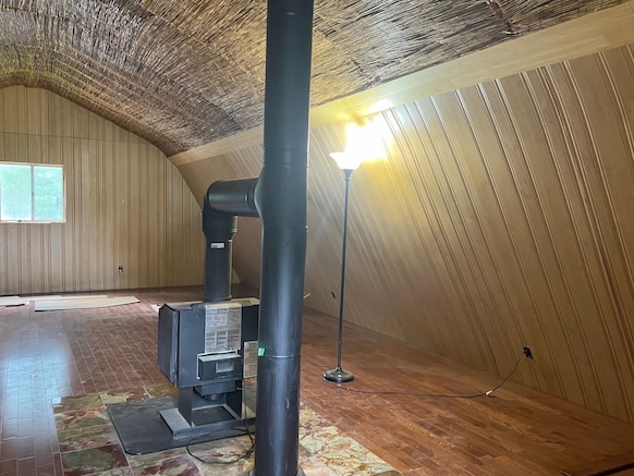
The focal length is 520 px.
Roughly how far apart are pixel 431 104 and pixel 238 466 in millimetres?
2393

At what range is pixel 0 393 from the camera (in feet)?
12.1

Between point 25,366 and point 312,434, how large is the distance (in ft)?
8.91

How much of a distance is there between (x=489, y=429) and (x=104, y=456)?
7.44 ft

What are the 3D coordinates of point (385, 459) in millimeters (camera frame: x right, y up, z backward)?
(371, -1205, -2826)

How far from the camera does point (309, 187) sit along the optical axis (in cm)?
527

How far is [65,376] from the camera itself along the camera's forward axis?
411 centimetres

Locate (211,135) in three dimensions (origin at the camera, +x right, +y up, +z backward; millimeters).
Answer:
(-1311, 1276, -6461)

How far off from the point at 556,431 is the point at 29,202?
7898 millimetres

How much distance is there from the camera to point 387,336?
5.65 meters

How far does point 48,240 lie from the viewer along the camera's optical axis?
8178mm

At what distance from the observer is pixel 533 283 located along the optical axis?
349 centimetres

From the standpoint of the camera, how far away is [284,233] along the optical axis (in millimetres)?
2117

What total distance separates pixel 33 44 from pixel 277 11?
16.5 ft

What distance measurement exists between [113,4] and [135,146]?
4702mm

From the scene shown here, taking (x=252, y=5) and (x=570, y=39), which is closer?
(x=570, y=39)

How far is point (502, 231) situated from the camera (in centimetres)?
342

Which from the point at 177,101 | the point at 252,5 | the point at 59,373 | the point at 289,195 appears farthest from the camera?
the point at 177,101

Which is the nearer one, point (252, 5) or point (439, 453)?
point (439, 453)

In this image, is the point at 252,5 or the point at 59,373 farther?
the point at 59,373

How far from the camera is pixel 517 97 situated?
2.74 m

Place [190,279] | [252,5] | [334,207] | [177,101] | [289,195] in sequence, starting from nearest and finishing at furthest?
1. [289,195]
2. [252,5]
3. [334,207]
4. [177,101]
5. [190,279]

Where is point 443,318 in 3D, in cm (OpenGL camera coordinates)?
(113, -72, -463)
